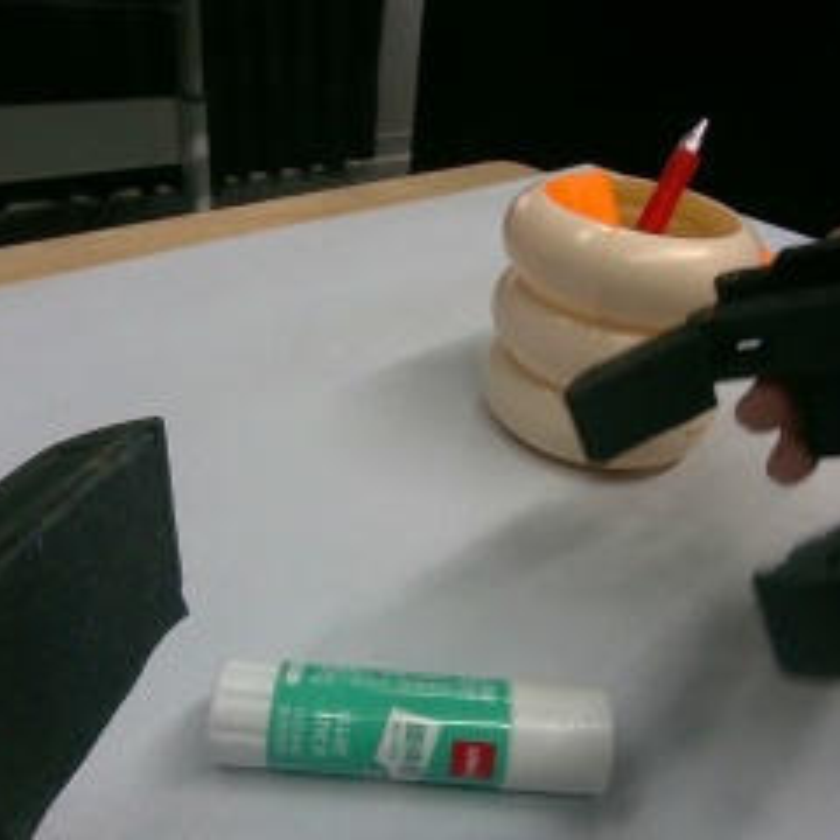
Query: What would a ruler say the glue stick is, lengthwise? No need to be exact.
Result: 4 in
Query: How wide must the gripper open to fit around the glue stick? No need to be exact.
Result: 1 in
Query: please estimate depth for the glue stick
No need to be exact.
Result: 7 in
